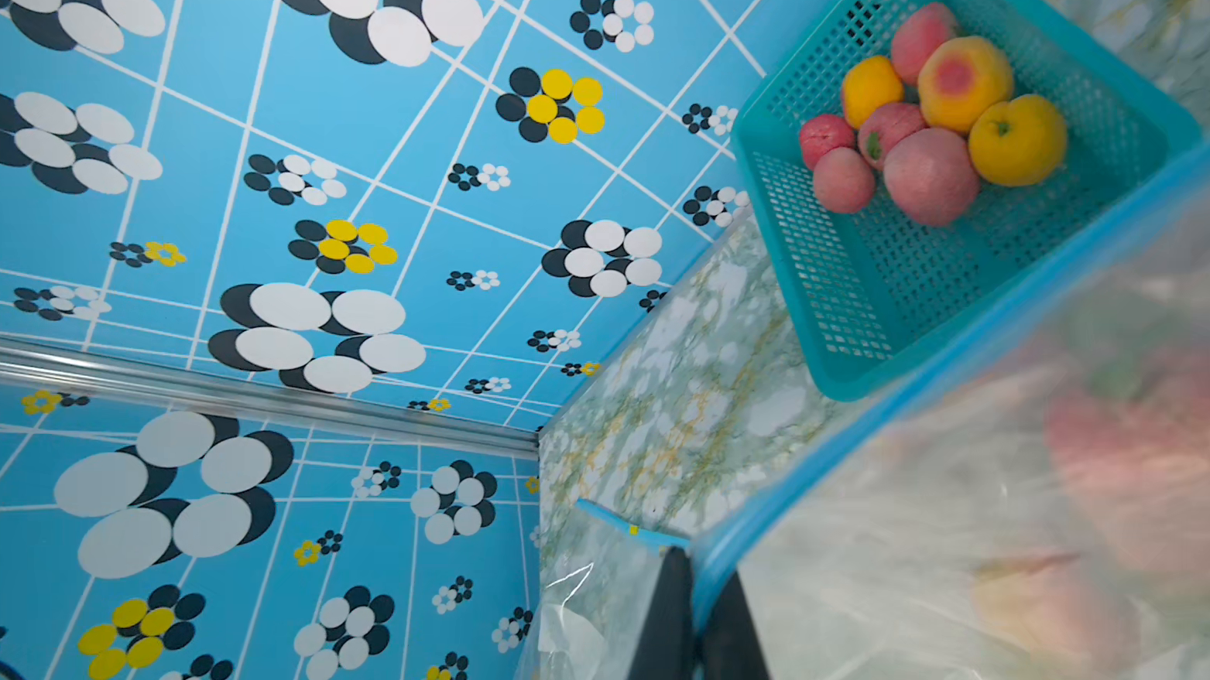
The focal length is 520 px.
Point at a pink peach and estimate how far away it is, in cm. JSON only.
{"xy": [933, 180], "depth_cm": 41.7}
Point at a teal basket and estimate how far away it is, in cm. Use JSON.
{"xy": [886, 283], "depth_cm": 49.2}
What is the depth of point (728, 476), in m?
0.57
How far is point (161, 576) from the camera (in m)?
0.64
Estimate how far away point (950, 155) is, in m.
0.41
